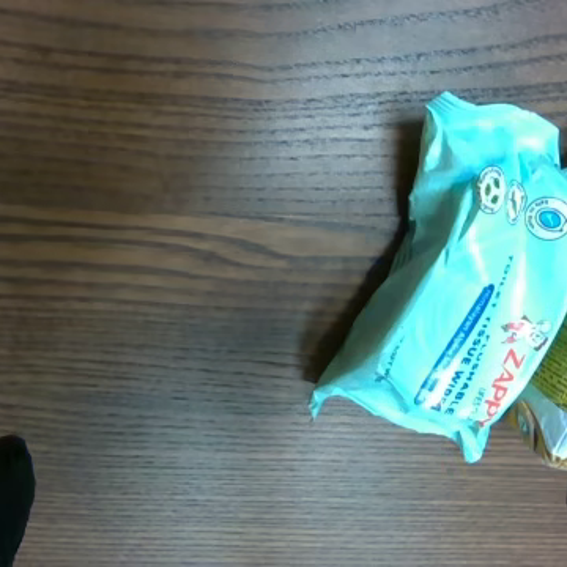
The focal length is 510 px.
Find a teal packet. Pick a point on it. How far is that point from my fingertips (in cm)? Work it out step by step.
Where the fingertips would meet: pixel (286, 466), depth ≈ 9.5 cm
Teal packet: pixel (512, 218), depth ≈ 15.9 cm
Ahead = object depth − fingertip depth = 15.9 − 9.5 = 6.4 cm
Right of the fingertips ≈ 7.0 cm
Down from the fingertips ≈ -5.5 cm
Distance = √(ahead² + right² + down²) = √(6.4² + 7.0² + (-5.5)²) = 11.0 cm
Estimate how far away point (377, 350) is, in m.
0.173
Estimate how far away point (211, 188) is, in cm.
18.1
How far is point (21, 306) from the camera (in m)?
0.188
